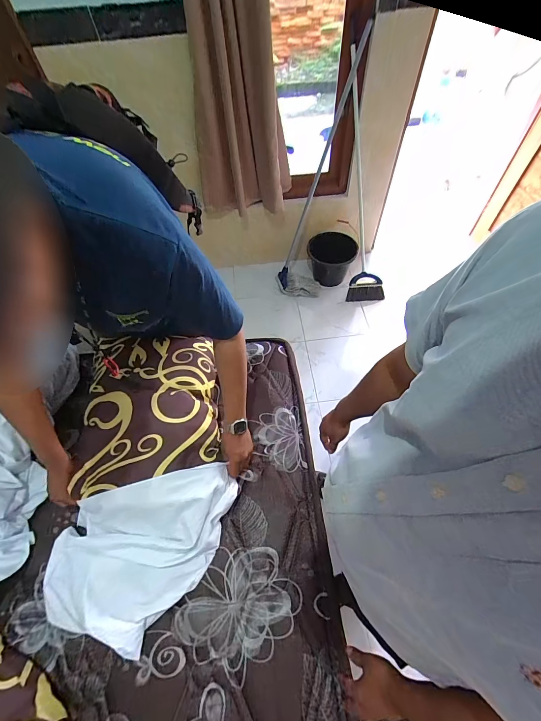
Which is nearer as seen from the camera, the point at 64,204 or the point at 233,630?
the point at 64,204

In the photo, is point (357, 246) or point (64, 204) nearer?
point (64, 204)

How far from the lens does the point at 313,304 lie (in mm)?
1859

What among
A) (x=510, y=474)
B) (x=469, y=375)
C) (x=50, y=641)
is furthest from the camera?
(x=50, y=641)

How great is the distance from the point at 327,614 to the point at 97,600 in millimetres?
501

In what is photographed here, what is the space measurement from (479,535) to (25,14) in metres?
1.696

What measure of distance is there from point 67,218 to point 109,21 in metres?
0.914

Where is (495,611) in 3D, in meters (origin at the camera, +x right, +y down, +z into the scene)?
(0.155, 0.173, 0.216)

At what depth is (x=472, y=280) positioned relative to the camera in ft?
0.932

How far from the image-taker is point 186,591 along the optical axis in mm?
716

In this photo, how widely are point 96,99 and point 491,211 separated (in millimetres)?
1872

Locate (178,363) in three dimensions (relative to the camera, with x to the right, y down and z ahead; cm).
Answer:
(-26.2, 0.8, 89.1)

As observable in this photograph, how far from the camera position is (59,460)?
0.731 meters

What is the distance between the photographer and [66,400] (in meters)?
0.978

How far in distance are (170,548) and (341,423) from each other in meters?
0.492

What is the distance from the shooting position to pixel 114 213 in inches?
16.96

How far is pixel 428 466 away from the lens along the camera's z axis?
1.028ft

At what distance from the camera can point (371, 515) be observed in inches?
14.21

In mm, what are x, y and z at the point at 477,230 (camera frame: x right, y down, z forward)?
(1165, -731, 1760)

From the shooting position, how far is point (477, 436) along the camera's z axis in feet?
0.836

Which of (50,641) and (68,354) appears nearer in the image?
(50,641)

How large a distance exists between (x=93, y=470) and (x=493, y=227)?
2111mm

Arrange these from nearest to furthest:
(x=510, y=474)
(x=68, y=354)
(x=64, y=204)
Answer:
(x=510, y=474), (x=64, y=204), (x=68, y=354)
